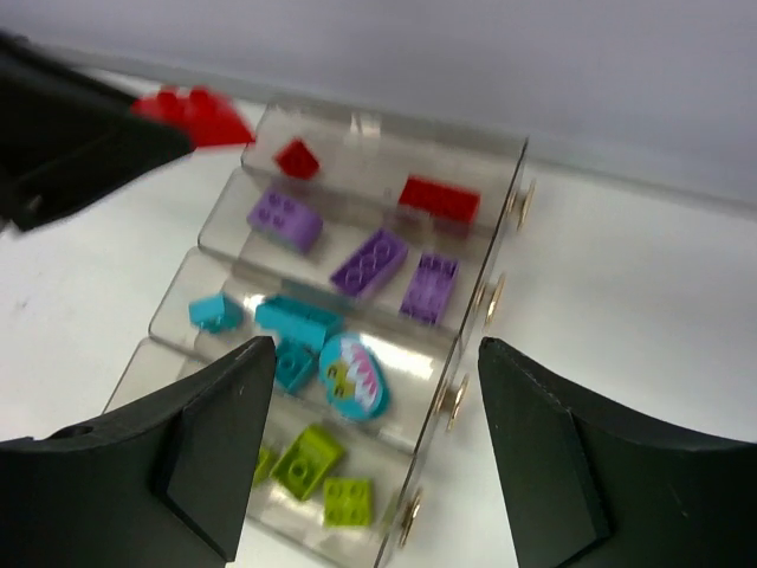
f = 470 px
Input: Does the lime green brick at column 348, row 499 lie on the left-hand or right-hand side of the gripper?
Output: left
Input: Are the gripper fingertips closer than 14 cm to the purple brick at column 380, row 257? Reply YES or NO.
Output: NO
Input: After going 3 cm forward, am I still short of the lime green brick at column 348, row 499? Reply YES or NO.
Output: NO
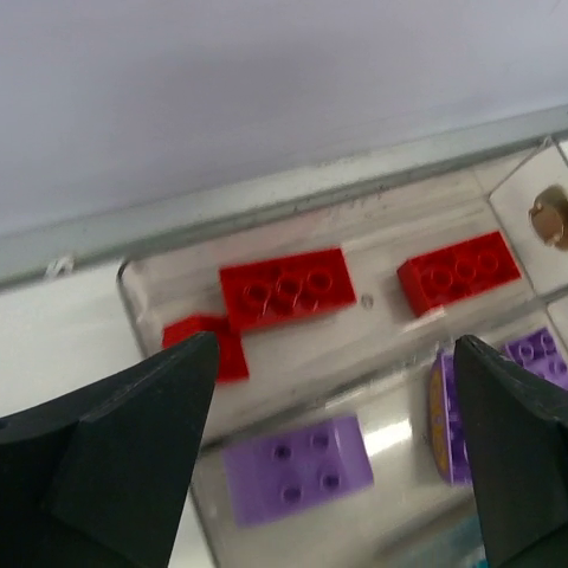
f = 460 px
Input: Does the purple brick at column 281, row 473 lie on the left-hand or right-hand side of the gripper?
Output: left
